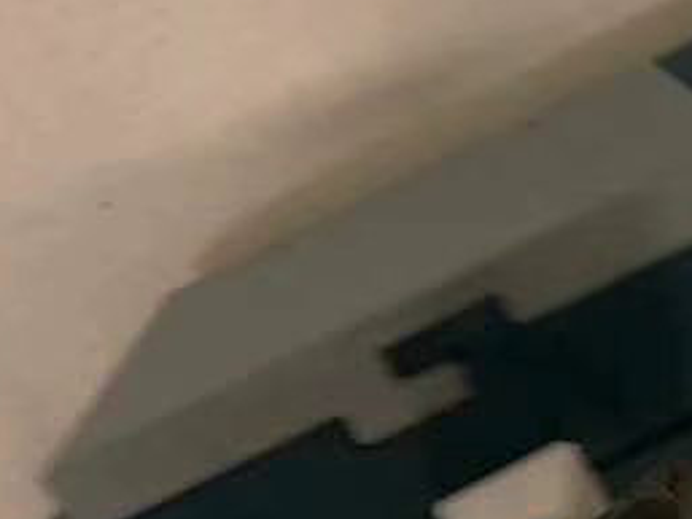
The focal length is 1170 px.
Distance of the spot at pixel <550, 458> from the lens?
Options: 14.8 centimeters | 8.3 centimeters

14.8 centimeters

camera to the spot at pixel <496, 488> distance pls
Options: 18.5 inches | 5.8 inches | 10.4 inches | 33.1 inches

5.8 inches

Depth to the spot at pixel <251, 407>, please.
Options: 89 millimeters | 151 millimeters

151 millimeters

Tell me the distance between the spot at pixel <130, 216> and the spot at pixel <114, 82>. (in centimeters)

2.5 centimeters

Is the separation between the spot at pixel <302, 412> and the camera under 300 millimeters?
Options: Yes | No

Yes

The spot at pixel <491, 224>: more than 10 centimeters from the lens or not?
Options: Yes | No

Yes

